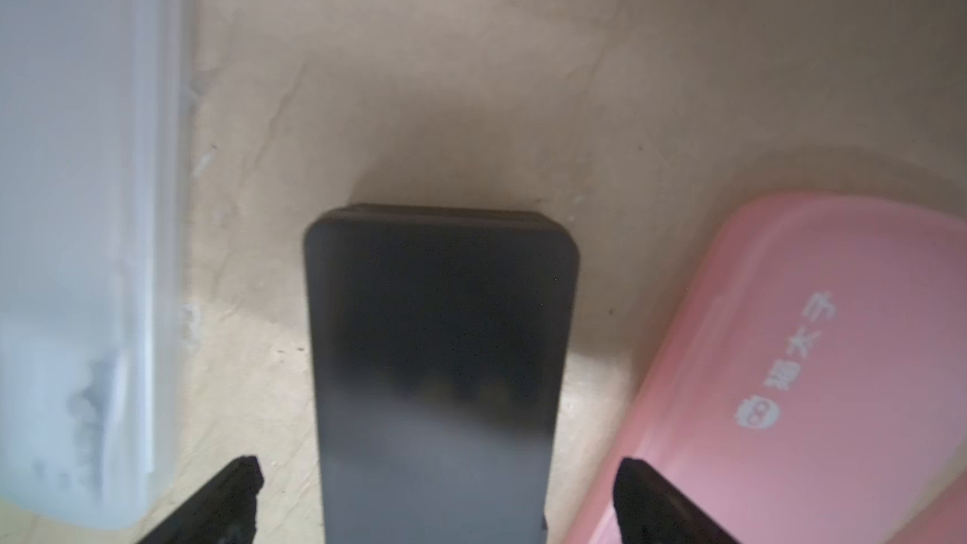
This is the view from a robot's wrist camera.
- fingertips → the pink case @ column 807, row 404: 99 millimetres
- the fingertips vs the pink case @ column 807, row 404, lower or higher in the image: lower
